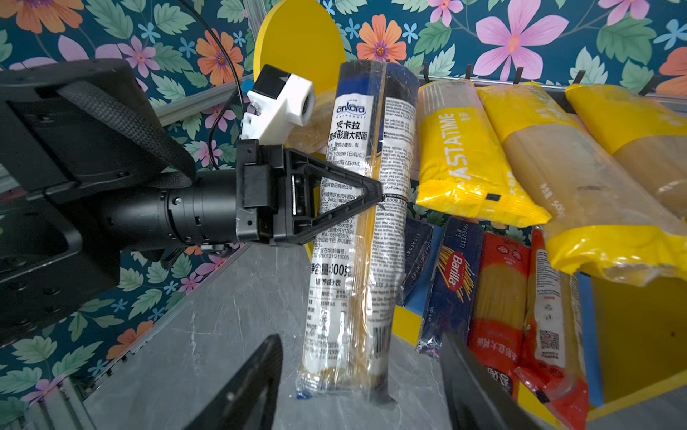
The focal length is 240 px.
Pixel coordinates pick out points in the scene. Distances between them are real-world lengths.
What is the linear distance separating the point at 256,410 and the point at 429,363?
502 mm

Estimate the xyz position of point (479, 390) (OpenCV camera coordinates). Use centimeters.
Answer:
(3.3, 4.7, 6.5)

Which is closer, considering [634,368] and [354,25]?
[634,368]

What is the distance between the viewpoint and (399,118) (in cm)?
22.0

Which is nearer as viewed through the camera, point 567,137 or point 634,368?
point 567,137

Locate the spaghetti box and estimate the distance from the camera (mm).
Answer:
[453,275], 408 mm

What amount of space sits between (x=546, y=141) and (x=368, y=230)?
0.579ft

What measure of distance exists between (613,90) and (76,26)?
2.613ft

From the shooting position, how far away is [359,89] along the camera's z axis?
222 mm

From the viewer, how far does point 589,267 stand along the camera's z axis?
14.6cm

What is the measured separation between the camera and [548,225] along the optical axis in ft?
0.55

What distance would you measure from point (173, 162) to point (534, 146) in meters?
0.28

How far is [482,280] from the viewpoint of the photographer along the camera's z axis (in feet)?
1.36

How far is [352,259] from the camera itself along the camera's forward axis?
18.6 centimetres

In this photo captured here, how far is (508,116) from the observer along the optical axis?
0.27 m

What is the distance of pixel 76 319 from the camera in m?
0.51

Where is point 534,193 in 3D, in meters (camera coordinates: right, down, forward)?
(0.137, -0.010, 0.188)

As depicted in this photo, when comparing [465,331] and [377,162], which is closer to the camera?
[377,162]

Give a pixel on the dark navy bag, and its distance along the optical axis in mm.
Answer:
[349, 123], 214 mm
